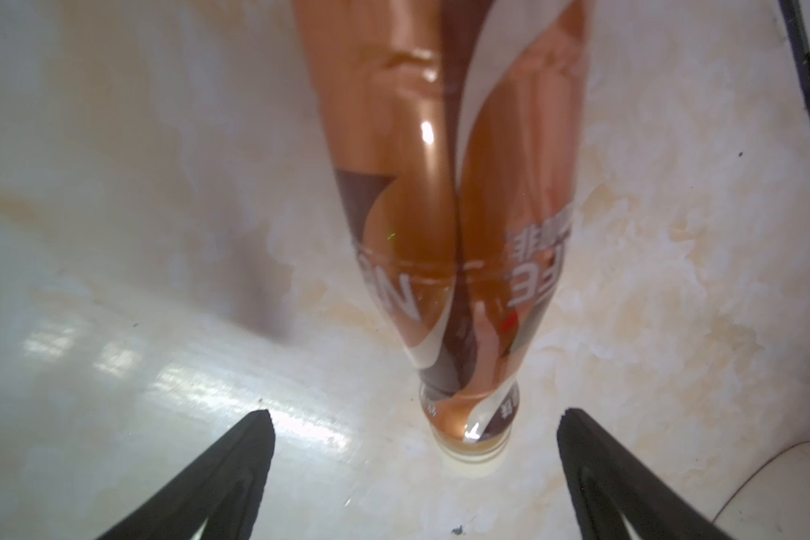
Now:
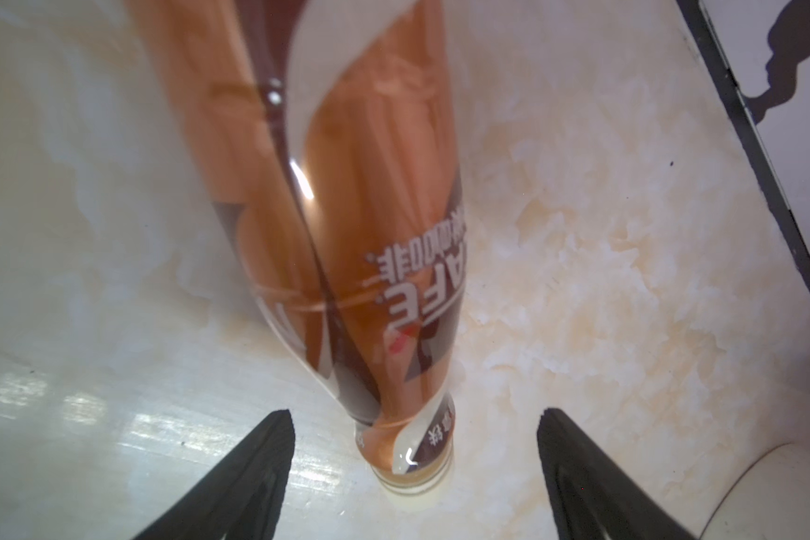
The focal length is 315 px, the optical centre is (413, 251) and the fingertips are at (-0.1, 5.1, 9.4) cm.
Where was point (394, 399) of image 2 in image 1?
[485, 373]
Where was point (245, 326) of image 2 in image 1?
[323, 295]
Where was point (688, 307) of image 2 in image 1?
[734, 302]
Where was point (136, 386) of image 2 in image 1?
[224, 345]
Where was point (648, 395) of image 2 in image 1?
[683, 385]
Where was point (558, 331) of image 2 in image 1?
[607, 318]
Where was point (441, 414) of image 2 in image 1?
[512, 390]
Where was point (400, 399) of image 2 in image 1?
[492, 373]
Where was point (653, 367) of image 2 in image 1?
[692, 359]
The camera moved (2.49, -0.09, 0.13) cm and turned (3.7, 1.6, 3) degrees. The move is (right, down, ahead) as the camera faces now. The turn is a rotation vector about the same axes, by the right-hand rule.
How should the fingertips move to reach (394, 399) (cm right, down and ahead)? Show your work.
Same point in image 1: (485, 373)
Lens distortion: small
With the camera's turn undone = (485, 373) rotated by (-3.7, -1.6, -3) degrees = (485, 392)
Disparity in x = 485 - 394 = 91 px
Pixels from centre = 485 - 413 = 72 px
Depth = (focal length × move right - pixels from centre × move ahead) / disparity = (315 × 2.49 - 72 × 0.13) / 91 = (784.35 - 9.36) / 91 = 774.99 / 91 = 8.5 cm
Right of the camera ≈ -0.5 cm
Down from the camera ≈ 3.8 cm
Offset = (right, down, depth) - fingertips = (-0.5, 3.8, 8.5) - (-0.1, 5.1, 9.4) = (-0.4, -1.3, -0.9) cm
Between the fingers? maybe
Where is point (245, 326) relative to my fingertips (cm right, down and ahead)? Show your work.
Same point in image 1: (323, 295)
Lens distortion: small
With the camera's turn undone = (323, 295) rotated by (-3.7, -1.6, -3) degrees = (315, 321)
Disparity in x = 315 - 245 = 70 px
Pixels from centre = 315 - 413 = -98 px
Depth = (focal length × move right - pixels from centre × move ahead) / disparity = (315 × 2.49 - (-98) × 0.13) / 70 = (784.35 - (-12.74)) / 70 = 797.09 / 70 = 11.4 cm
Right of the camera ≈ -6.1 cm
Down from the camera ≈ 2.5 cm
Offset = (right, down, depth) - fingertips = (-6.1, 2.5, 11.4) - (-0.1, 5.1, 9.4) = (-6.0, -2.6, 2.0) cm
Between the fingers? no
